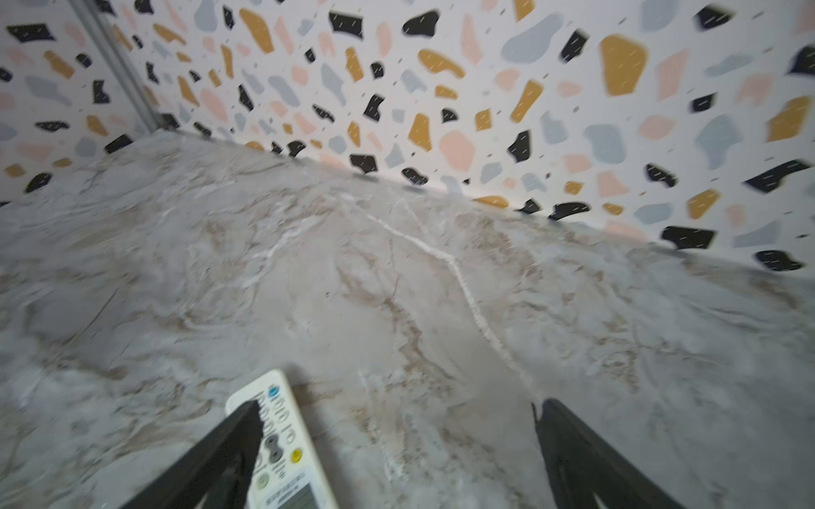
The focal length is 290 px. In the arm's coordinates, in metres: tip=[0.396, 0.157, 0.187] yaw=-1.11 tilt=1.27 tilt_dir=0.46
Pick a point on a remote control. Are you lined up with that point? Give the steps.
Remote control: pixel (290, 483)
Going straight down, the gripper lands at: (400, 501)
Error right in the picture ~ -0.080 m
Error up in the picture ~ 0.008 m
Picture right, in the arm's axes = (cos(yaw), sin(yaw)) = (cos(-1.11), sin(-1.11)) = (0.445, -0.896)
Picture up, in the arm's axes = (-sin(yaw), cos(yaw)) = (0.896, 0.445)
Move = error right * picture right + error up * picture up = -0.080 * (0.445, -0.896) + 0.008 * (0.896, 0.445) = (-0.028, 0.075) m
New position = tip + move = (0.396, 0.157) + (-0.028, 0.075) = (0.368, 0.232) m
Length of the move = sqrt((-0.028)**2 + 0.075**2) = 0.080 m
Lined up (within 0.02 m)? 0.080 >= 0.02, so no
